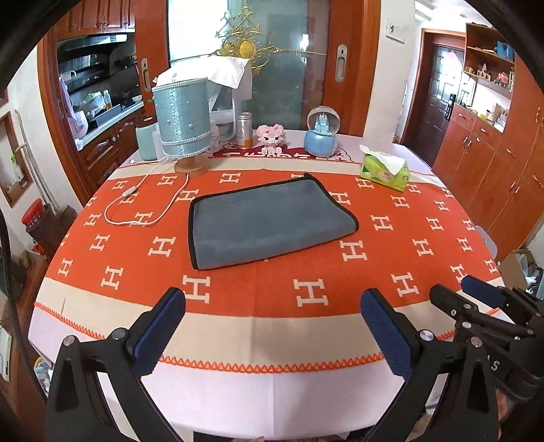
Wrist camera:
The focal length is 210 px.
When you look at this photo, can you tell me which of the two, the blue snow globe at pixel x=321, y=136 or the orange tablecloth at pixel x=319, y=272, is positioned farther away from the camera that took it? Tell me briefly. The blue snow globe.
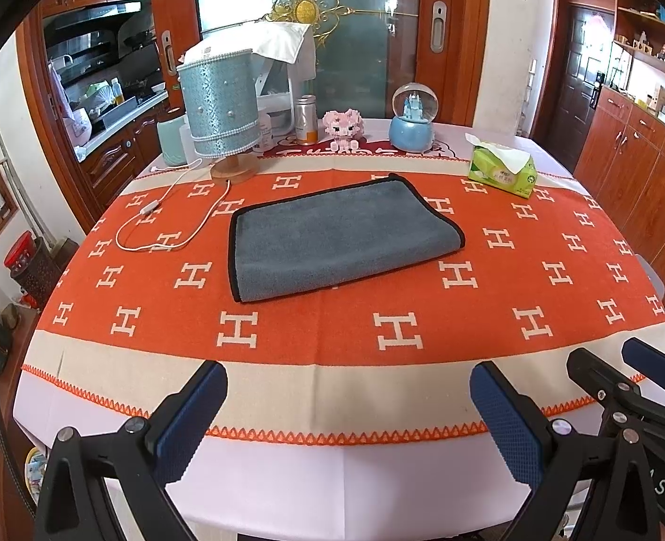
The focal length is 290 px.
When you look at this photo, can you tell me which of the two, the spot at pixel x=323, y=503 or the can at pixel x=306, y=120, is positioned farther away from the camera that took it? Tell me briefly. The can at pixel x=306, y=120.
